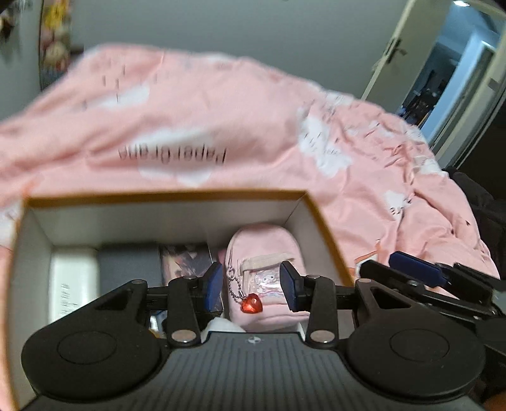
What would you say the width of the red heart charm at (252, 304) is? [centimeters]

In reality, the red heart charm at (252, 304) is 2.0 centimeters wide.

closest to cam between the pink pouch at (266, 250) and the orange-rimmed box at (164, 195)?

Depth-wise, of the pink pouch at (266, 250) and the orange-rimmed box at (164, 195), the nearer is the orange-rimmed box.

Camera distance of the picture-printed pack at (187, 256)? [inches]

The depth of the picture-printed pack at (187, 256) is 10.4 inches.

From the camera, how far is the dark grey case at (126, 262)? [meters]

The dark grey case at (126, 262) has a depth from the camera of 0.225 meters.

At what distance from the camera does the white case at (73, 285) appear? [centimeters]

Measured from the camera, the white case at (73, 285) is 18.8 centimeters away.

